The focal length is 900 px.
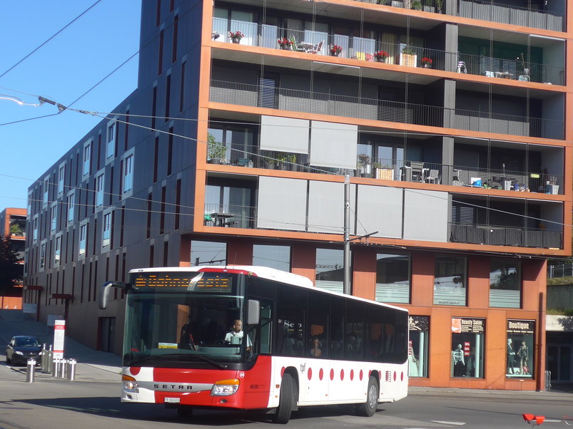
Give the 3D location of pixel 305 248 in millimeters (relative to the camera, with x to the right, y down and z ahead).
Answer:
(892, 1568, 41783)

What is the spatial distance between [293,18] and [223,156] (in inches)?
308

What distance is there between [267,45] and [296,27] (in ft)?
8.52

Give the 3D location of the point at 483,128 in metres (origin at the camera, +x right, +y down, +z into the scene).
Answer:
(9.77, -4.27, 44.71)

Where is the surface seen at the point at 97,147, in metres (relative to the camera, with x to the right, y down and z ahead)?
(-13.86, -4.88, 67.27)

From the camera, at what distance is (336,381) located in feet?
68.8

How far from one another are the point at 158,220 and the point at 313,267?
985cm

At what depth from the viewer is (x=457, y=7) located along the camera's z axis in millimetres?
44883

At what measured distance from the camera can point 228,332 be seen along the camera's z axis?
56.4 feet

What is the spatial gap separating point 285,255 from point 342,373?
20508 mm

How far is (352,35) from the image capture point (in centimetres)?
4448

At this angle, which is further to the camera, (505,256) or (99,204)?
(99,204)

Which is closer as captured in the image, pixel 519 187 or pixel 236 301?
pixel 236 301

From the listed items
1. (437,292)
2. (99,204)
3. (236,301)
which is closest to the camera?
(236,301)

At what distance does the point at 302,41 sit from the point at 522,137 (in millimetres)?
11782

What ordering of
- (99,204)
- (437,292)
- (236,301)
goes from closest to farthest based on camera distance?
(236,301) < (437,292) < (99,204)

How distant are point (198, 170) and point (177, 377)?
2372cm

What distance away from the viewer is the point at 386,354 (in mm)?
24383

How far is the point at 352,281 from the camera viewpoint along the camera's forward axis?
4247 centimetres

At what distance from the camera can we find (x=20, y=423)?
16391 mm

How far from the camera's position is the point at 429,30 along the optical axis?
4587 cm

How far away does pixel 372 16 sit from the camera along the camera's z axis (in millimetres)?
43689
